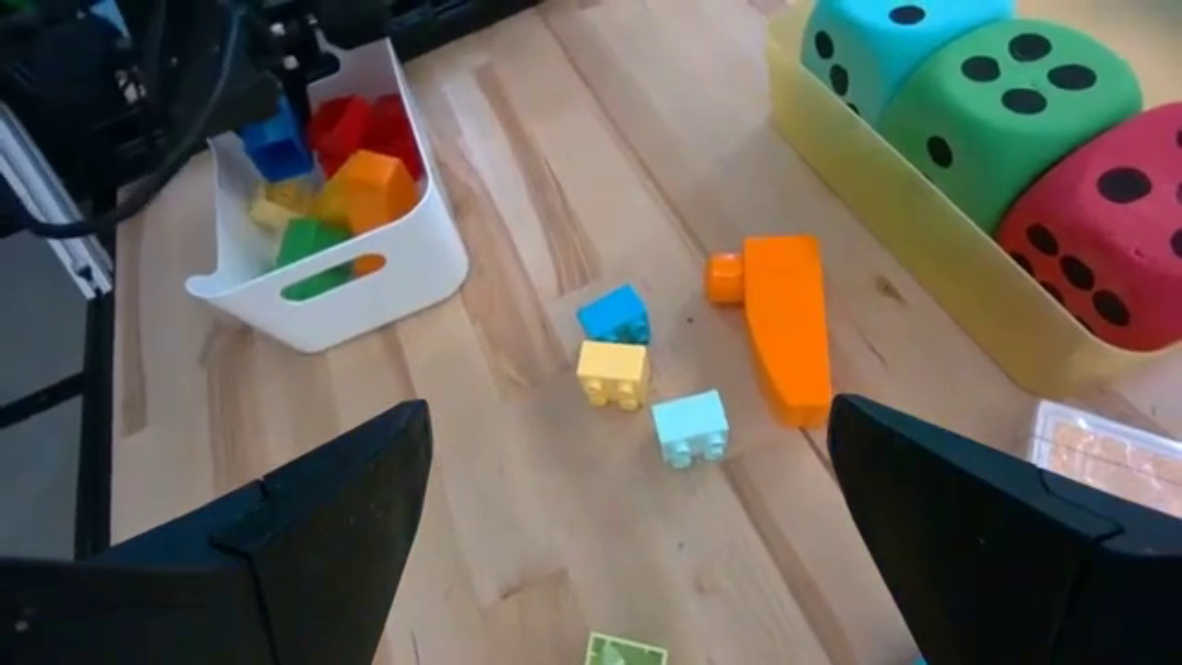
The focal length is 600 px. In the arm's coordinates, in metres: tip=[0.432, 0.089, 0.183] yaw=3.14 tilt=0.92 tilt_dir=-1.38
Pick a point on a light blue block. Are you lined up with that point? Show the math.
Light blue block: pixel (691, 416)
Going straight down, the gripper lands at: (713, 579)
Error right in the picture: about -0.001 m
Error up in the picture: about 0.066 m
Picture right, in the arm's axes = (cos(yaw), sin(yaw)) = (cos(3.14), sin(3.14)) = (-1.000, 0.002)
Picture up, in the arm's axes = (-sin(yaw), cos(yaw)) = (-0.002, -1.000)
Move = error right * picture right + error up * picture up = -0.001 * (-1.000, 0.002) + 0.066 * (-0.002, -1.000) = (0.001, -0.066) m
Target = tip + move = (0.432, 0.089) + (0.001, -0.066) = (0.433, 0.023) m
Length of the move = sqrt(0.001^2 + (-0.066)^2) = 0.066 m
Lined up (within 0.02 m)? 0.066 >= 0.02, so no
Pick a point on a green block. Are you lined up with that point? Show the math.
Green block: pixel (1024, 89)
Going straight down, the gripper lands at: (713, 579)
Error right in the picture: about 0.162 m
Error up in the picture: about 0.187 m
Picture right, in the arm's axes = (cos(yaw), sin(yaw)) = (cos(3.14), sin(3.14)) = (-1.000, 0.002)
Picture up, in the arm's axes = (-sin(yaw), cos(yaw)) = (-0.002, -1.000)
Move = error right * picture right + error up * picture up = 0.162 * (-1.000, 0.002) + 0.187 * (-0.002, -1.000) = (-0.162, -0.187) m
Target = tip + move = (0.432, 0.089) + (-0.162, -0.187) = (0.270, -0.098) m
Length of the move = sqrt((-0.162)^2 + (-0.187)^2) = 0.247 m
Lined up (within 0.02 m)? 0.247 >= 0.02, so no
